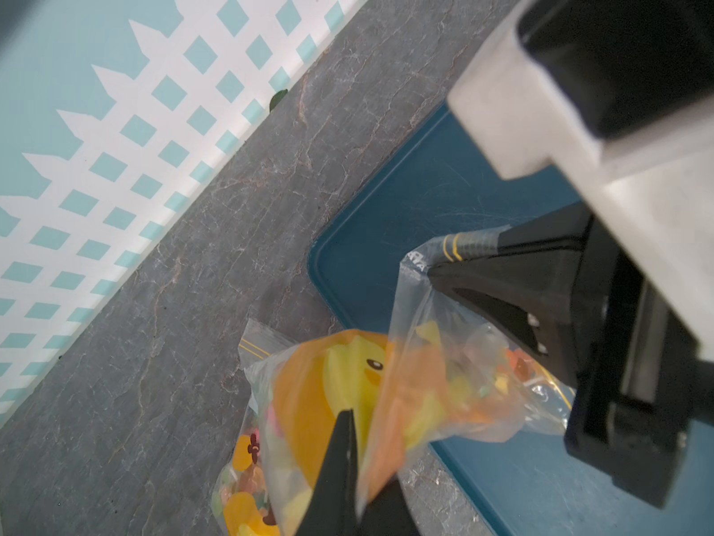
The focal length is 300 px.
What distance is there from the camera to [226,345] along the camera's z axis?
373 millimetres

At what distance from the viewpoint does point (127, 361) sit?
425 mm

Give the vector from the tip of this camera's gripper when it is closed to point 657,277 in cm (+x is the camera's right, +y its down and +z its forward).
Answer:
(6.9, -4.6, -2.8)

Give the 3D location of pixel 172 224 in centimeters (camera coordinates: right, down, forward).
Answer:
(-30.1, -6.8, 48.5)

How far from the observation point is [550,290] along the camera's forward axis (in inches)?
4.23

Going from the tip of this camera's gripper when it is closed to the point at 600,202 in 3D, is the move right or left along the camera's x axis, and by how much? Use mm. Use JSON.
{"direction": "right", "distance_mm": 55}

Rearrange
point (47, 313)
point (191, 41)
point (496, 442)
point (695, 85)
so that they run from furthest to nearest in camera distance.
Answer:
1. point (47, 313)
2. point (191, 41)
3. point (496, 442)
4. point (695, 85)

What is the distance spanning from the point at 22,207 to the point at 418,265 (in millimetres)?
477

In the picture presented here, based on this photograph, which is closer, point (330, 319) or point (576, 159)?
point (576, 159)

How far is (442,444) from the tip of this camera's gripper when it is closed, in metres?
0.21

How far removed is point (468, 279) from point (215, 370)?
0.34 metres

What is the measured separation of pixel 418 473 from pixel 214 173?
481 mm

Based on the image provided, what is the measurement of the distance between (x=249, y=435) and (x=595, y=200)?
0.34 meters

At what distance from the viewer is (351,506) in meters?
0.06

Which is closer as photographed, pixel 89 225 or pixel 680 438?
pixel 680 438

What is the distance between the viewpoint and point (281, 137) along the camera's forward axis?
419 mm

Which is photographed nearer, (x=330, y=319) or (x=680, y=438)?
(x=680, y=438)

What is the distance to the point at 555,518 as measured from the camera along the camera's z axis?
233mm

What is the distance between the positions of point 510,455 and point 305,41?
550 mm

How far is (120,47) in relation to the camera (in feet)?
1.06

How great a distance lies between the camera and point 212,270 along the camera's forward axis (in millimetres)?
409

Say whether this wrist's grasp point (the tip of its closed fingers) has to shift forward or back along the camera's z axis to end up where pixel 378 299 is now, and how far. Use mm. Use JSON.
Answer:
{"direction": "forward", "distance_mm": 221}

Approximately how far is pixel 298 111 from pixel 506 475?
0.45 m

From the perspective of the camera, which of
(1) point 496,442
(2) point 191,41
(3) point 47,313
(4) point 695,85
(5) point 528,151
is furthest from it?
(3) point 47,313

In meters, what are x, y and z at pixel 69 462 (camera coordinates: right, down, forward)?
(-0.397, 0.251, 0.420)

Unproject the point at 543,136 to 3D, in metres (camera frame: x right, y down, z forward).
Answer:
(0.042, -0.028, 0.067)

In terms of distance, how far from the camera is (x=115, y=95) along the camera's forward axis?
348mm
